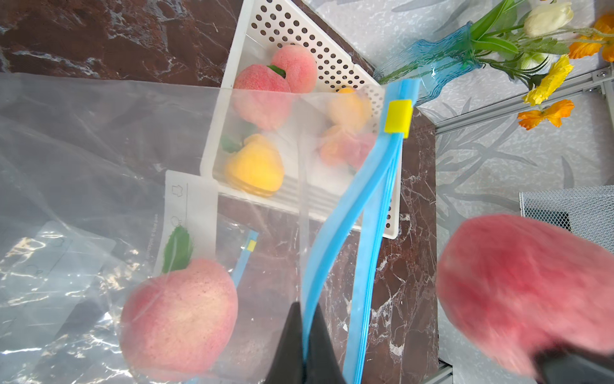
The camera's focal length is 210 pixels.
Next, the distance between the spot at x=472, y=52 and the spot at x=148, y=32. Measure in inches. Roughly is fine. Format: JSON

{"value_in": 21}

For this image, determine the depth of the spot at x=506, y=113. Measure in inches. Roughly is fine. Format: JSON

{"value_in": 26}

The spot at x=91, y=62 nearer to the lens than the spot at x=148, y=32? Format: JSON

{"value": true}

Of the spot at x=472, y=52 and the spot at x=539, y=215, which sits deeper in the scene? Format: JSON

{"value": "spot at x=539, y=215"}

Determine whether the spot at x=260, y=83 is positioned at a distance of less than 15 inches from the camera. Format: JSON

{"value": true}

Estimate the distance between the camera and the spot at x=390, y=342. Measure in inches. Roughly is fine. Format: JSON

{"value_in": 19}

Work out how far the spot at x=260, y=83 is from the spot at x=539, y=215. Measure in inches. Roughly is fine. Format: JSON

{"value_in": 27}

